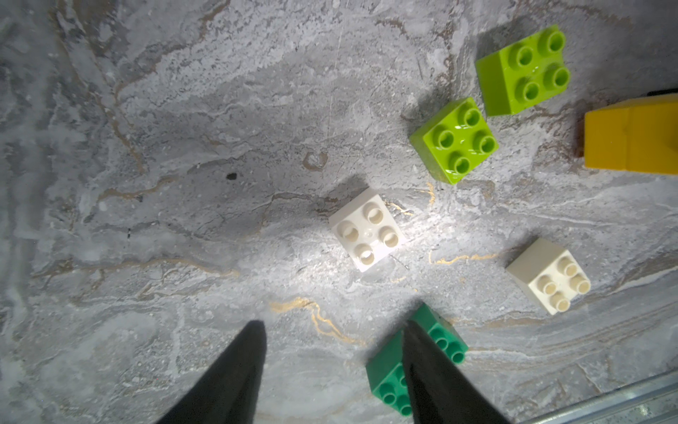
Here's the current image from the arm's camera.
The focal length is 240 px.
Farther one, point 71,142 or point 561,169? Use a full sentence.
Depth comparison of point 71,142 and point 561,169: the farther is point 561,169.
Checking: how far is point 71,142 from point 259,337? Use a full sentence.
From point 71,142 to point 259,337 it is 145mm.
Along the optical axis, what's the offset from point 259,337 to point 610,324? Use a full sentence.
The extra depth of point 610,324 over point 259,337 is 97mm.
How far back from the lens is point 617,123? Use a full sentence.
Point 617,123 appears at a camera distance of 126mm.
Work out how far point 561,169 is from point 225,192. Use a full sentence.
A string stretched from point 561,169 to point 225,192 would measure 214mm.
What's the camera depth reading for point 225,192? Use a full sentence.
The camera is separated from point 225,192 by 142mm.
